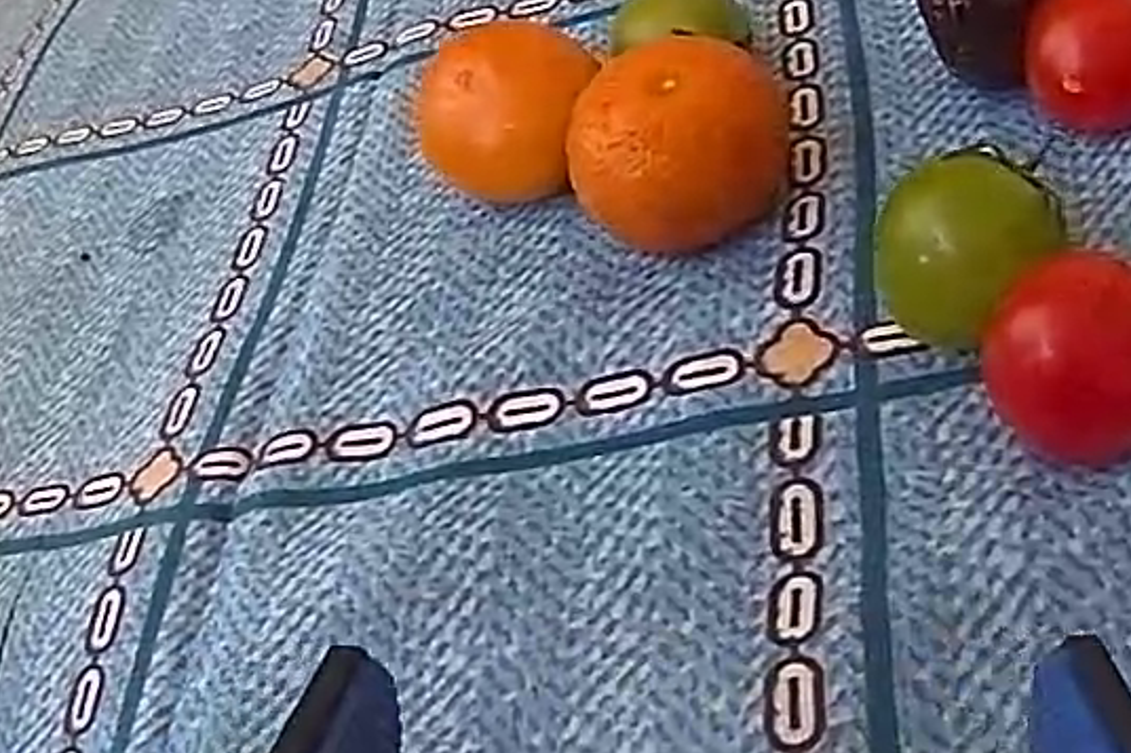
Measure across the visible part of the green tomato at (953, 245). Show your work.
Actual span ≈ 3.0 cm
Endpoints: (888, 315), (1025, 169)
Span in pixels = √((1025 - 888)² + (315 - 169)²) = 200 px
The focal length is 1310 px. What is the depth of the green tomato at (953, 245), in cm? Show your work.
Depth = focal length × actual span / span in pixels = 1310 × 3.0 / 200 = 19.6 cm
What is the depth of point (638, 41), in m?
0.254
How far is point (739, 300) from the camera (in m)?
0.223
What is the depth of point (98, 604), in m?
0.217
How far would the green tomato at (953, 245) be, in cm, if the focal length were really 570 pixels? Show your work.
Depth = focal length × actual span / span in pixels = 570 × 3.0 / 200 = 8.6 cm
